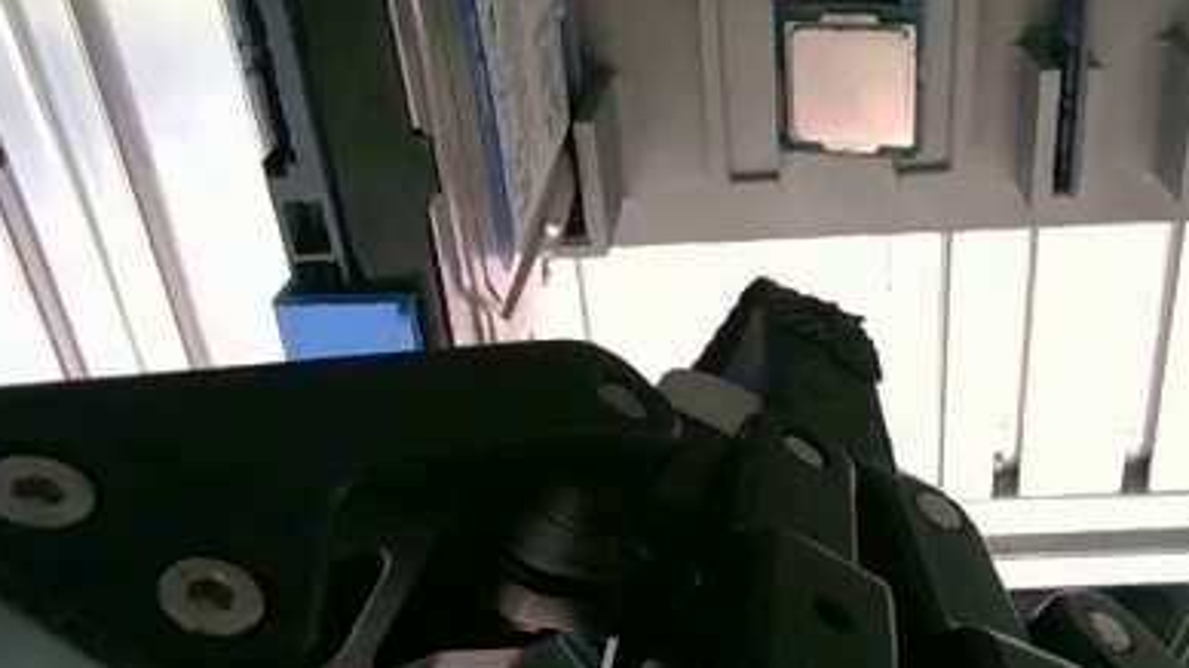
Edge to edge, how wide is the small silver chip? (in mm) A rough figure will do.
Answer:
31 millimetres
